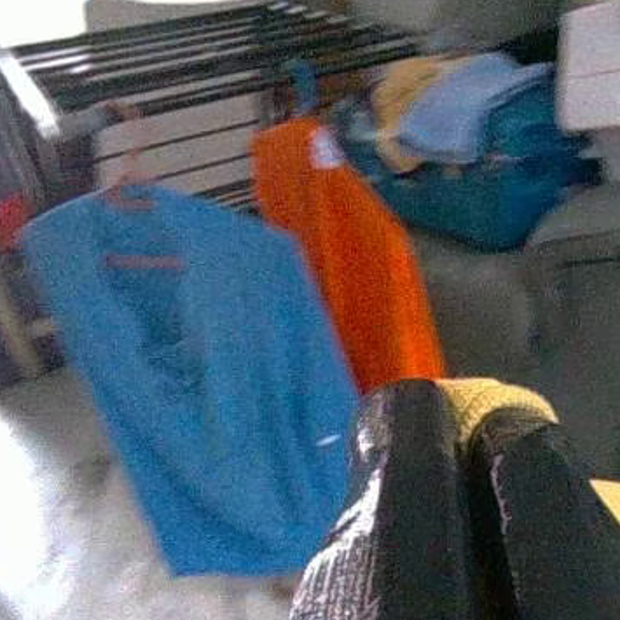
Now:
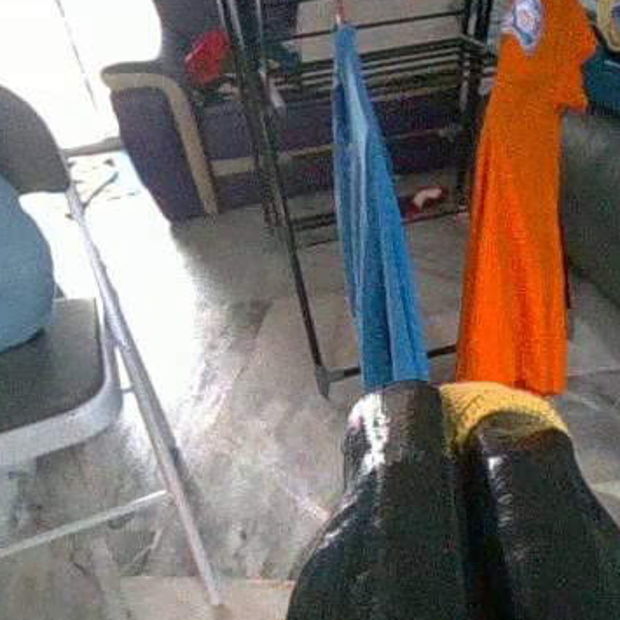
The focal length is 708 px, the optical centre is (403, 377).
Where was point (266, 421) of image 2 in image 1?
[127, 584]
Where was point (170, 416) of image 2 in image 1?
[12, 605]
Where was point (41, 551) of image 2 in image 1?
out of view
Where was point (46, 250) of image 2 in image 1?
out of view
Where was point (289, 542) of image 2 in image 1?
out of view
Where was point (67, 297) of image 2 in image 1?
out of view
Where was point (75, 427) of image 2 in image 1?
out of view
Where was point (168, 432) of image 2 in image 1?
out of view
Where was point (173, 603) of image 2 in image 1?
out of view
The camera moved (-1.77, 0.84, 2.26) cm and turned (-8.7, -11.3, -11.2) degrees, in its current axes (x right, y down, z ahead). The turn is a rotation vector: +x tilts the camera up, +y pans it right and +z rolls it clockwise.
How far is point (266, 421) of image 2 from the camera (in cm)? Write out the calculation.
In image 1: (127, 584)
Lens distortion: small
Corrected for the turn = (127, 584) rotated by (8.7, 11.3, 11.2) degrees = (261, 424)
Parallax in x = 261 - 266 = -5 px, too small to triangulate
Depth ~ 127.0 cm
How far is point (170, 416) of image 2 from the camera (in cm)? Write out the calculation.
In image 1: (12, 605)
Lens distortion: small
Corrected for the turn = (12, 605) rotated by (8.7, 11.3, 11.2) degrees = (164, 420)
Parallax in x = 164 - 170 = -6 px, too small to triangulate
Depth ~ 130.2 cm
